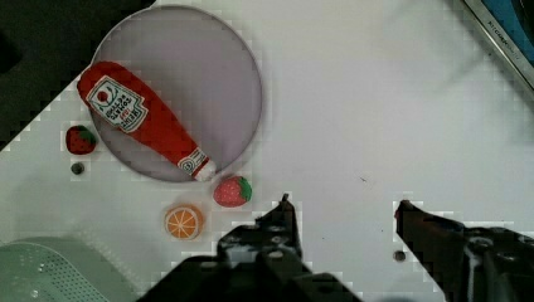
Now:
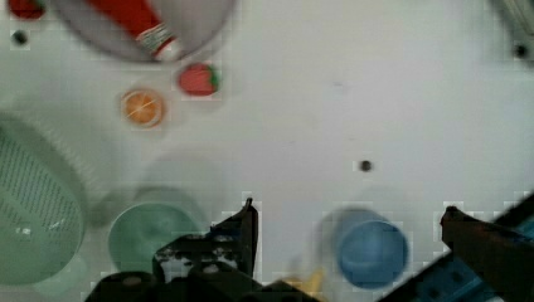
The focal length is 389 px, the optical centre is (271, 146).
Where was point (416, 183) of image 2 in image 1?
[366, 56]
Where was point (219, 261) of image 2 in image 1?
on the gripper
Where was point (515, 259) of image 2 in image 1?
on the gripper
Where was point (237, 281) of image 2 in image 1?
on the gripper
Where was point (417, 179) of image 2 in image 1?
[367, 52]
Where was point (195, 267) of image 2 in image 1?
on the gripper
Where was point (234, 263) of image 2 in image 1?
on the gripper
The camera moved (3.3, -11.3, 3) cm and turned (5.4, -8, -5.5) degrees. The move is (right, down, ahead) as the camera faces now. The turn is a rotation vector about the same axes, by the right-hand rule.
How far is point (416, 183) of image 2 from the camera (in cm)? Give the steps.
In image 1: (366, 56)
Lens distortion: small
Without the rotation = (366, 56) rotated by (-5.4, 8, 5.5) degrees = (431, 103)
Shift in y = 103 - 183 = -80 px
Pixels from centre = 103 - 146 = -43 px
Depth = (focal length × move down - pixels from centre × move ahead) / shift = (389 × (-11.3) - (-43) × 3) / (-80) = (-4395.7 - (-129)) / (-80) = -4266.7 / (-80) = 53.3 cm
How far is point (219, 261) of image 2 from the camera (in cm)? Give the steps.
In image 1: it moves with the camera, so can't triangulate
Estimated depth ≈ 10.6 cm
